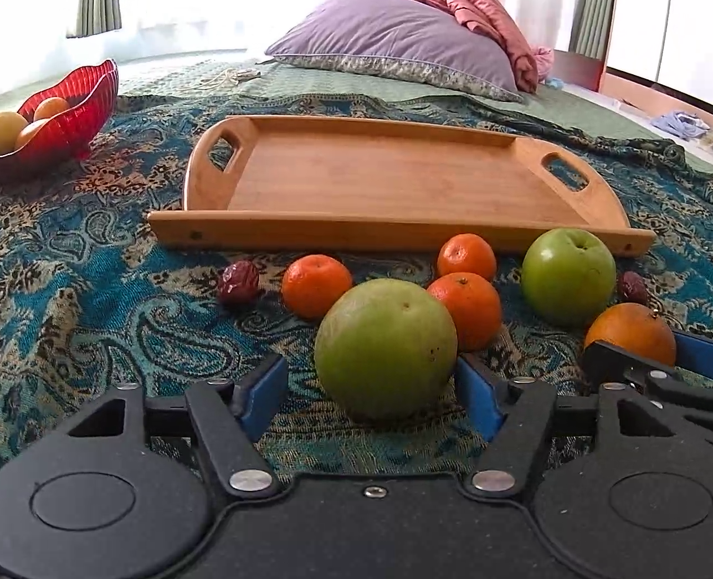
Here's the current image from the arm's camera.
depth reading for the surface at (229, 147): 39cm
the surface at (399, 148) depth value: 41cm
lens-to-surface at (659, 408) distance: 8cm
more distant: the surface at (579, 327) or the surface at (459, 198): the surface at (459, 198)
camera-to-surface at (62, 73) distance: 120cm
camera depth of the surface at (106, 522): 5cm
